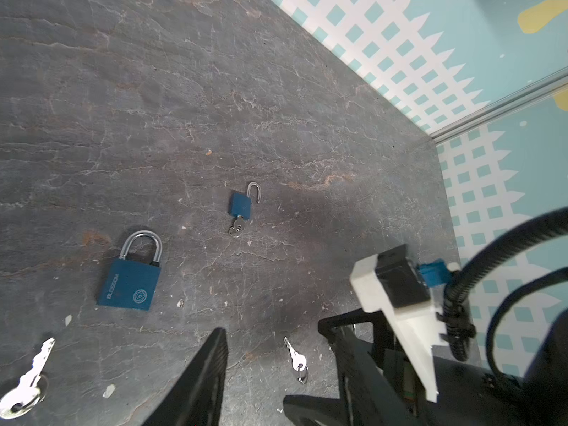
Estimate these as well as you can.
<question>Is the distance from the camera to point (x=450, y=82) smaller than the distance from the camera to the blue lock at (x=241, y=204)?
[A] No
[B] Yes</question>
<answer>[A] No</answer>
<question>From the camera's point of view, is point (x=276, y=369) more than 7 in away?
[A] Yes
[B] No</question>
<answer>[A] Yes</answer>
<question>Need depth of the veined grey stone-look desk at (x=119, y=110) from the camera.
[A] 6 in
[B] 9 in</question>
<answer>[B] 9 in</answer>
